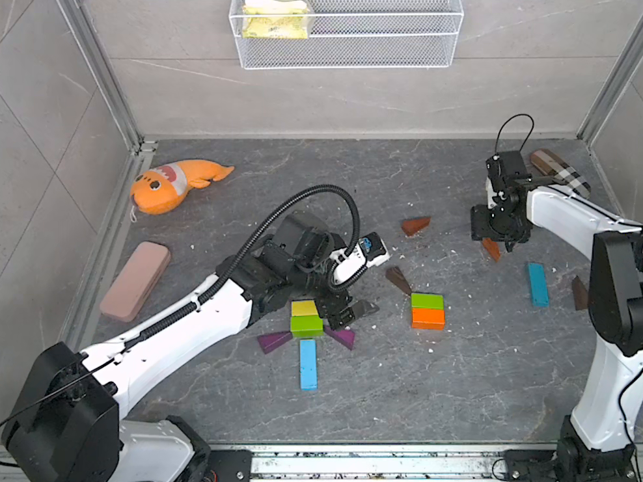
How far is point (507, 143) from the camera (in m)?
1.224
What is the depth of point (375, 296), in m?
0.951
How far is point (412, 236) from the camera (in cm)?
104.1
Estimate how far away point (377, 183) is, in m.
1.137
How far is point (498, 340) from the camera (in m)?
0.893
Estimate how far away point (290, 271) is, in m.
0.627
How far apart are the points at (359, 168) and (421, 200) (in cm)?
17.4
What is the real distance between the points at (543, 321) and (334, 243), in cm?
47.1
